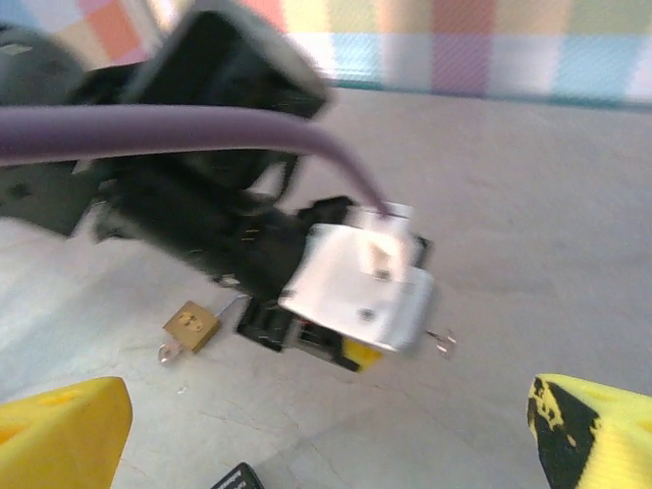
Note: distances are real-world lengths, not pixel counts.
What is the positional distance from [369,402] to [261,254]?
7.35 inches

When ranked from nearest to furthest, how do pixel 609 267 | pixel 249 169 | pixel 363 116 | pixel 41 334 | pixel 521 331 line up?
1. pixel 249 169
2. pixel 521 331
3. pixel 609 267
4. pixel 41 334
5. pixel 363 116

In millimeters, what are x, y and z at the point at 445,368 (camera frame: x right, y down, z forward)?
(106, 104, 340)

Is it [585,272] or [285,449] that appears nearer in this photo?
[285,449]

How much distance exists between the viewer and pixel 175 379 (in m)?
0.38

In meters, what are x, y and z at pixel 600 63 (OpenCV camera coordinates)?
(0.364, -0.237, 0.516)

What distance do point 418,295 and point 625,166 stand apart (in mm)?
416

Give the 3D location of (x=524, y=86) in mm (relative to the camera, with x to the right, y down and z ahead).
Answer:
(296, -234, 580)

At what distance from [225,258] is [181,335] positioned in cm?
22.2

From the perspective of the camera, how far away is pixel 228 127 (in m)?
0.08

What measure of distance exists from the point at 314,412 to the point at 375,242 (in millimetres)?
211

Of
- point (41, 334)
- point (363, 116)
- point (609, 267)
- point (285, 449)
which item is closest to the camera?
point (285, 449)

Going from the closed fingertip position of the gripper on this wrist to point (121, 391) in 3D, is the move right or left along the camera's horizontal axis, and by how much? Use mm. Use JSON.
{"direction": "left", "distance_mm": 48}

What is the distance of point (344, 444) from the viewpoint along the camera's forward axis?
316mm

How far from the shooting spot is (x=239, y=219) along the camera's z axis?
21.1 centimetres

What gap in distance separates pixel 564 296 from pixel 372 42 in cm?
49.4

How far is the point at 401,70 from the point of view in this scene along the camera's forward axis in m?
0.66

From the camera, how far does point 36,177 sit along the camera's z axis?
0.508 ft

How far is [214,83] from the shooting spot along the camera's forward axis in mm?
159

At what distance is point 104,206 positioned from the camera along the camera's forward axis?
183 millimetres

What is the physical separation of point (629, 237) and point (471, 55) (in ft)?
1.14

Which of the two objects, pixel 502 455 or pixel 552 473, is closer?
pixel 552 473

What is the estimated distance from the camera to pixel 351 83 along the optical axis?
0.72m

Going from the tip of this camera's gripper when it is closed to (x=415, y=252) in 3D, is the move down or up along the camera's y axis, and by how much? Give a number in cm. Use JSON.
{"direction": "up", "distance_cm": 3.2}

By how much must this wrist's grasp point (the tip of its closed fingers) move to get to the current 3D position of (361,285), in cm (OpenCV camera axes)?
(1.8, -1.6, 10.2)

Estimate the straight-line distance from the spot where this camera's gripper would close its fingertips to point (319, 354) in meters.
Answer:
0.15

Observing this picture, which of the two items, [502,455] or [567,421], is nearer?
[567,421]
